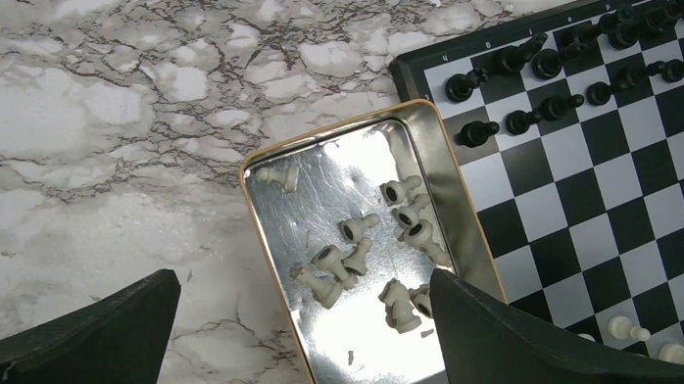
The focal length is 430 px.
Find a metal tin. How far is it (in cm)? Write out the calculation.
Location: (375, 366)
Edge pixels: (291, 320), (488, 250)
Size in the image = sqrt((488 - 291)^2 + (320 - 250)^2) = 209 px
Actual size ≈ 12.5 cm
Distance from the camera = focal length * actual size / size in the image = 430 * 12.5 / 209 = 25.7 cm
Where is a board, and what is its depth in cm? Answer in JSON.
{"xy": [604, 189], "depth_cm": 28.7}
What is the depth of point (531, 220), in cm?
27.8
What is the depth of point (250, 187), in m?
0.26
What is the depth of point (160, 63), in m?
0.25
